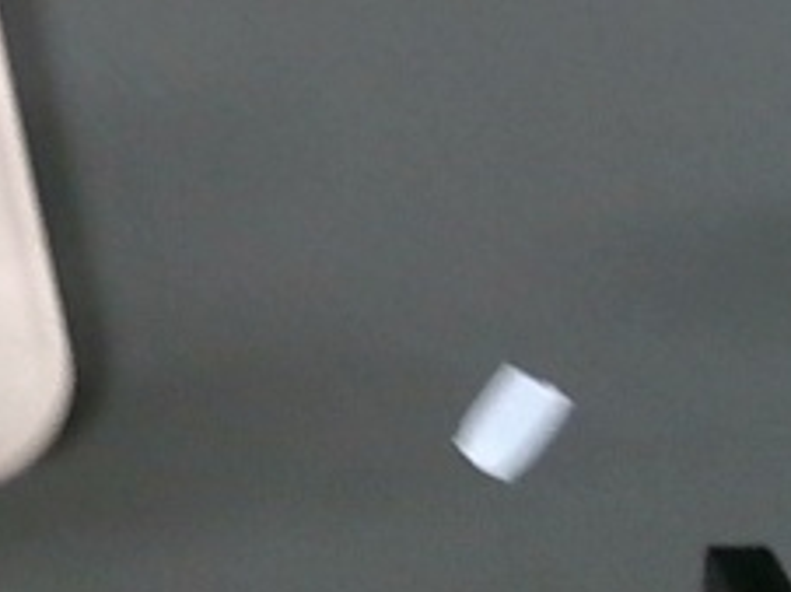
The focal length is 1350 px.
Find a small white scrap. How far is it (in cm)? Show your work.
Location: (509, 418)
Opposite edges: (477, 470), (544, 381)
Apparent span = √((544 − 477)² + (470 − 381)²) = 111 px
Actual span ≈ 3.1 cm
Depth = focal length × actual span ÷ apparent span = 1350 × 3.1 ÷ 111 = 37.7 cm
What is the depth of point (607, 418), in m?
0.368
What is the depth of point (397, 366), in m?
0.363
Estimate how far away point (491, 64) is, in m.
0.348
